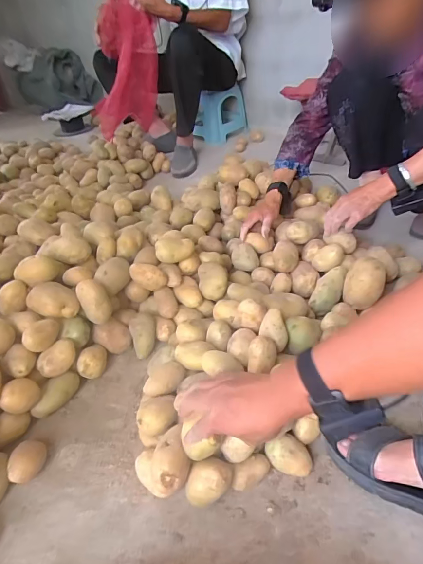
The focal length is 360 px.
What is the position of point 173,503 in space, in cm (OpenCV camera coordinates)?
(-5.5, 32.3, 54.1)

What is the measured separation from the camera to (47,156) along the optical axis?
1.643 meters

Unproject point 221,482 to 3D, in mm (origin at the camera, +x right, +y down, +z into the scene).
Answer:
(13, 269, 496)

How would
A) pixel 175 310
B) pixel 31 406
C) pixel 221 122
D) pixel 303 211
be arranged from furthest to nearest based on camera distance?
pixel 221 122, pixel 303 211, pixel 175 310, pixel 31 406

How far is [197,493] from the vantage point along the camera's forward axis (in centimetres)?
50.0

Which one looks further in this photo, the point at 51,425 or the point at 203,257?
the point at 203,257

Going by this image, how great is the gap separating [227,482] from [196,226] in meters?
0.672

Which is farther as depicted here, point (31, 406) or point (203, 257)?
point (203, 257)

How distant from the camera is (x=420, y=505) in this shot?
47.7 cm

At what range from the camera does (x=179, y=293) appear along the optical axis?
804 millimetres

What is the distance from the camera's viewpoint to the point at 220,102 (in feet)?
5.742

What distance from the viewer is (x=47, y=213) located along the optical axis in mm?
1011

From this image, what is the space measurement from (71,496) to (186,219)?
2.422ft

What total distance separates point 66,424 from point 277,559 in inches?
15.75

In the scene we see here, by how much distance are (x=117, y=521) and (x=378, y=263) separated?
0.653 m

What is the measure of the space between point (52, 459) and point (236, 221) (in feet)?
2.419

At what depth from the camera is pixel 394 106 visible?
36.05 inches

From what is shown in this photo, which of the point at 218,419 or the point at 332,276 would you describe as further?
the point at 332,276

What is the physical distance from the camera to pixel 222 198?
42.29 inches

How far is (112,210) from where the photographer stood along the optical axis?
106.4cm

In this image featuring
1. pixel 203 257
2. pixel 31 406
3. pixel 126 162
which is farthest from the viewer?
pixel 126 162

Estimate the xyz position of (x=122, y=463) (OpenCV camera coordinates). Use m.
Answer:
(-0.143, 0.290, 0.593)

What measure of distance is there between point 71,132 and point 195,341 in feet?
6.574
